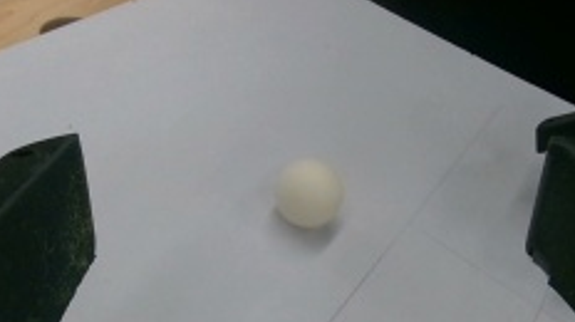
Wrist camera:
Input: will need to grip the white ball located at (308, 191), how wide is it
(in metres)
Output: 0.038
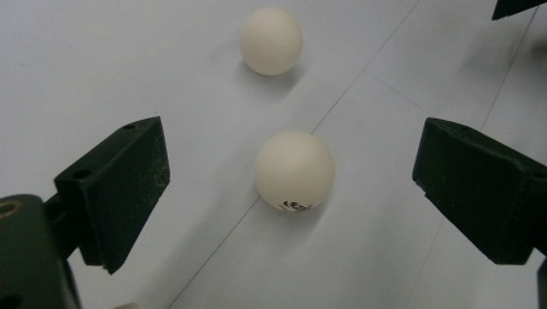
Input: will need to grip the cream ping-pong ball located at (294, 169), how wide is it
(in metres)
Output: 0.038
